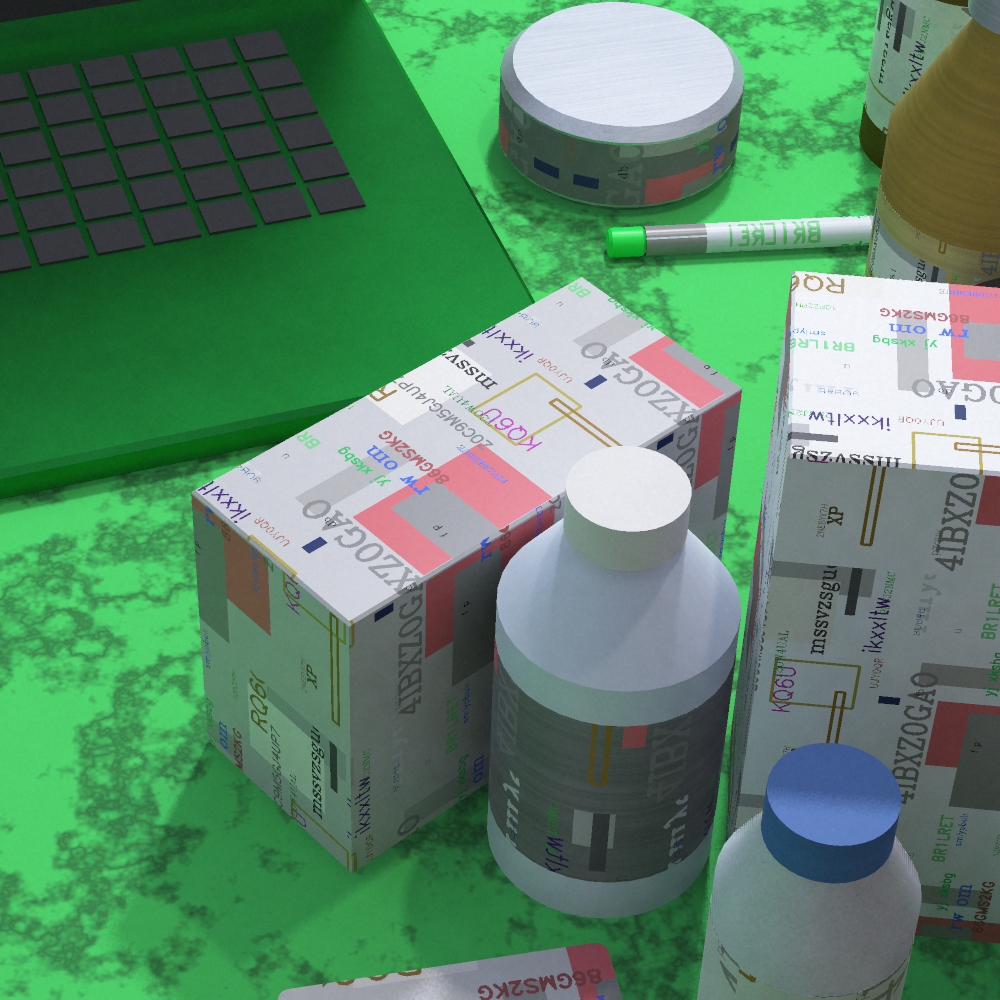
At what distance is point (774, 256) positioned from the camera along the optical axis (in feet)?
2.97

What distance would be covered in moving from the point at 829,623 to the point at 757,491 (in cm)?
20.1

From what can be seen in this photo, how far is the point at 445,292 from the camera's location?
34.08 inches

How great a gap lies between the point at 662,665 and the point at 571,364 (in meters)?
0.11

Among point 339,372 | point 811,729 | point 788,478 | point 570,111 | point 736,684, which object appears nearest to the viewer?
point 788,478

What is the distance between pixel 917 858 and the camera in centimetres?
67.3

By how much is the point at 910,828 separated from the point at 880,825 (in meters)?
0.08

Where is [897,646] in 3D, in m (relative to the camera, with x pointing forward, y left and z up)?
(0.622, -0.093, -0.034)

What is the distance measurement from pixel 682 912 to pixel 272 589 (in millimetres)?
140

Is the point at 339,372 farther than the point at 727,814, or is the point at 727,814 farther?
the point at 339,372

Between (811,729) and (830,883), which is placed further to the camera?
(811,729)

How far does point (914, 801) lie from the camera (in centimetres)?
65.8

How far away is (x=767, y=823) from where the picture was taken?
59.3 centimetres

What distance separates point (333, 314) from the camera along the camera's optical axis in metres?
0.86

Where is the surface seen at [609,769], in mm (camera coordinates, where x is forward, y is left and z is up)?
(656, -27, -66)

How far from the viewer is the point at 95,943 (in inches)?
26.96

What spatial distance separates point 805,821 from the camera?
585mm
